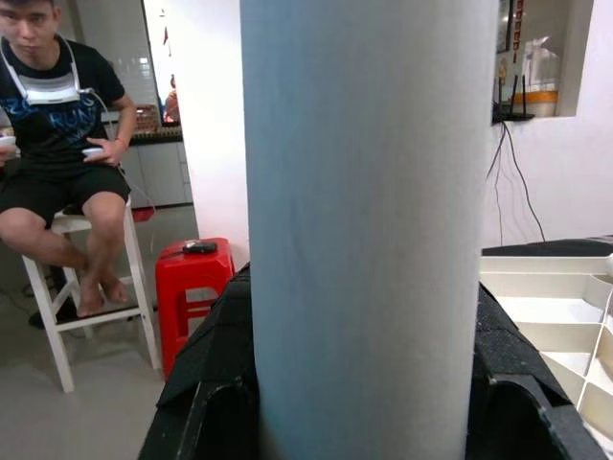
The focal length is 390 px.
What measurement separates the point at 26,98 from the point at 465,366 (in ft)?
4.67

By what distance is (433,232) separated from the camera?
0.175 ft

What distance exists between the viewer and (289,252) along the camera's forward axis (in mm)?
55

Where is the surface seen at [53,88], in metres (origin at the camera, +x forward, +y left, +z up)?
(1.144, 0.748, 0.409)

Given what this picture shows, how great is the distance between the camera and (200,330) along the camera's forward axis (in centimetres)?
6.9

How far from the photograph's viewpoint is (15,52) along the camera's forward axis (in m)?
1.07

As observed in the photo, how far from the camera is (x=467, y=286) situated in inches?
2.24

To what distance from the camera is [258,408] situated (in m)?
0.06

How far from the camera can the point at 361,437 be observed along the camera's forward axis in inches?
2.22

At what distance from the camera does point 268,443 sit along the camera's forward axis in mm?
61

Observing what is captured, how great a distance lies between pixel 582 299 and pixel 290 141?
492 millimetres

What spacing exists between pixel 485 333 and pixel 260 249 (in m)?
0.04

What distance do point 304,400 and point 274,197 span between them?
3.0 centimetres

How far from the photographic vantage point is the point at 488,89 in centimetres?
5.6

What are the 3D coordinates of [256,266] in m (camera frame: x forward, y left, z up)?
(0.060, 0.008, -0.006)

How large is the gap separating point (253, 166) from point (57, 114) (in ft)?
4.59

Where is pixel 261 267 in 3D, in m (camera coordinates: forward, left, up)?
(0.059, 0.007, -0.006)
